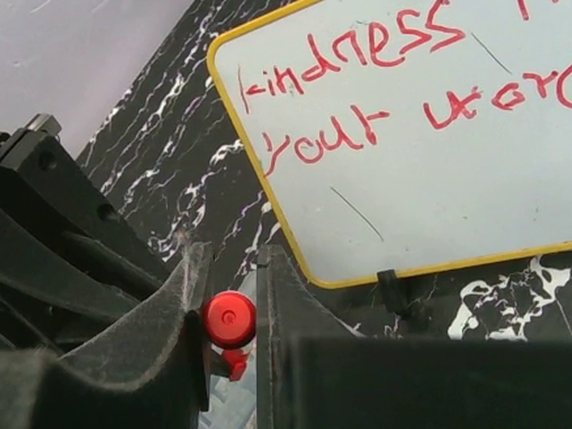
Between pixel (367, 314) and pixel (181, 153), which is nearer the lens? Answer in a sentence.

Between pixel (367, 314) and pixel (181, 153), the nearer to the camera turns out to be pixel (367, 314).

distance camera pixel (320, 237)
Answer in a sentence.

The scene depth at pixel (320, 237) is 43.2 cm.

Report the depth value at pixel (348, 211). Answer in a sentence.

The picture puts pixel (348, 211) at a depth of 41.3 cm.

